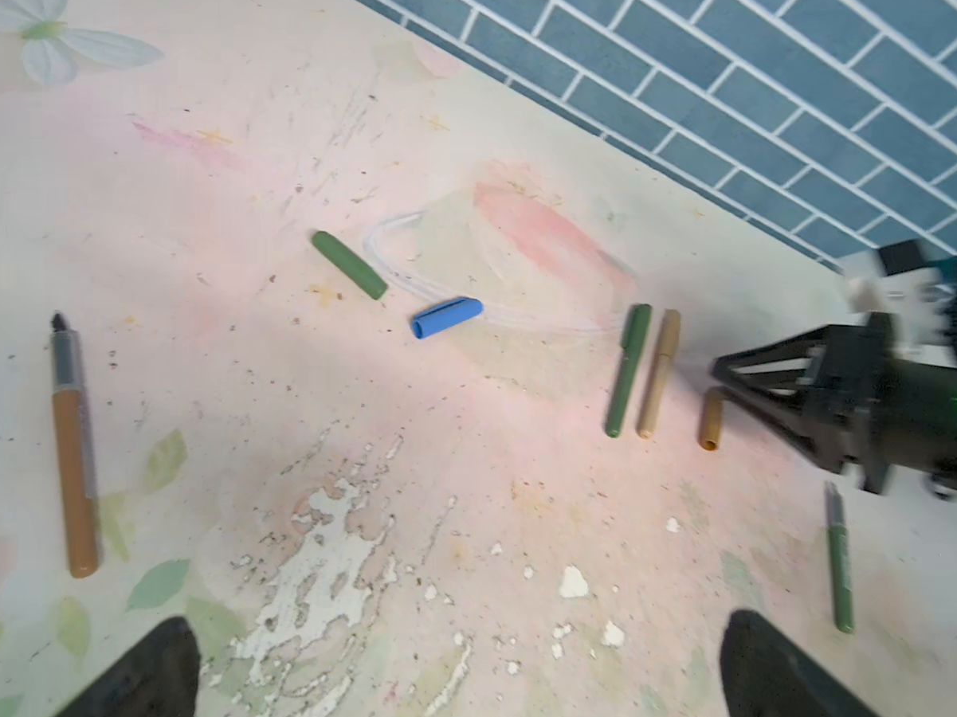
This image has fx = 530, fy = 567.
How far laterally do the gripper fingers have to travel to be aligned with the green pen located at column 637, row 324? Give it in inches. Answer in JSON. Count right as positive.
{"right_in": 6.4}
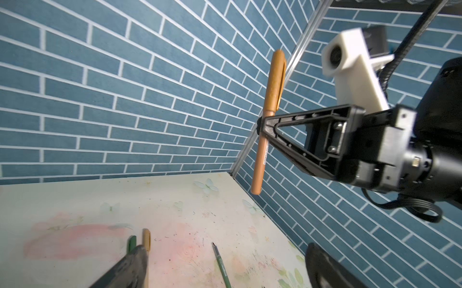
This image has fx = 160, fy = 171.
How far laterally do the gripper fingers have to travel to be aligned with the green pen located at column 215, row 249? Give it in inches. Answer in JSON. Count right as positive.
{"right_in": -0.9}
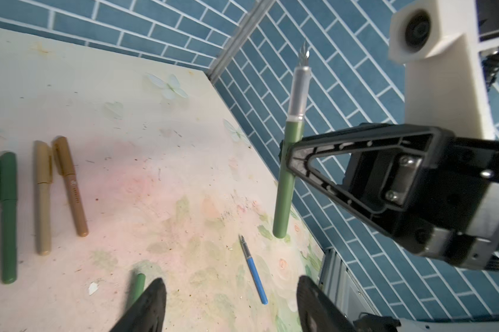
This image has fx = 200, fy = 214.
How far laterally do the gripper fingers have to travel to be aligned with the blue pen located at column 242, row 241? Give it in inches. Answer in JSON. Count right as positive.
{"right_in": 1.2}
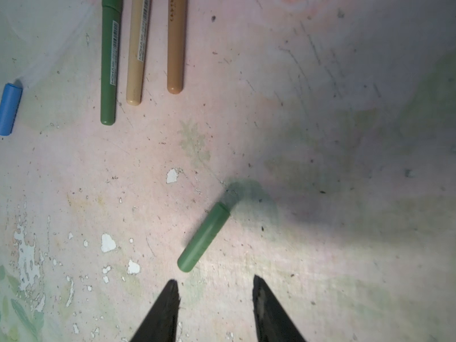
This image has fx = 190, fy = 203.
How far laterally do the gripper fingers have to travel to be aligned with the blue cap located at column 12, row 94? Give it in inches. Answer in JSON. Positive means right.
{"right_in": -8.2}
